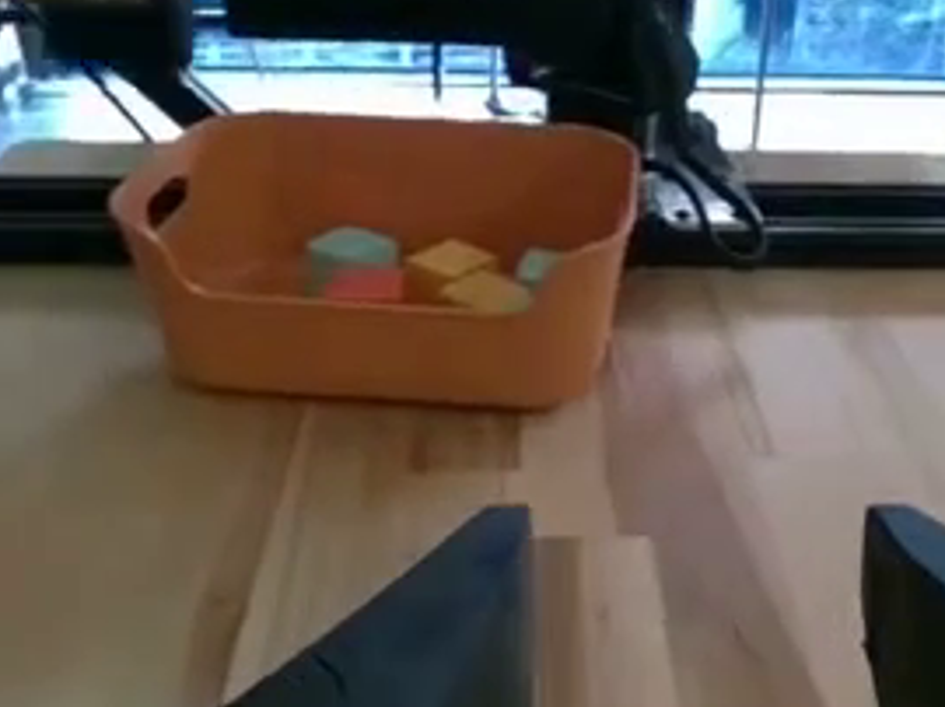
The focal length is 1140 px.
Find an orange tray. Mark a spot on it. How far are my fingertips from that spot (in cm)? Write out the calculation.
Where the fingertips would meet: pixel (715, 551), depth ~ 10.9 cm
Orange tray: pixel (383, 323), depth ~ 43.9 cm
Forward = object depth - fingertip depth = 43.9 - 10.9 = 33.0 cm
Right of the fingertips ~ -9.6 cm
Down from the fingertips ~ -3.1 cm
Distance = sqrt(forward**2 + right**2 + down**2) = sqrt(33.0**2 + (-9.6)**2 + (-3.1)**2) = 34.5 cm
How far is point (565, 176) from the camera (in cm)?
53.7
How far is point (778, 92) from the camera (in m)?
3.38
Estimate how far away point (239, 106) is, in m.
0.54
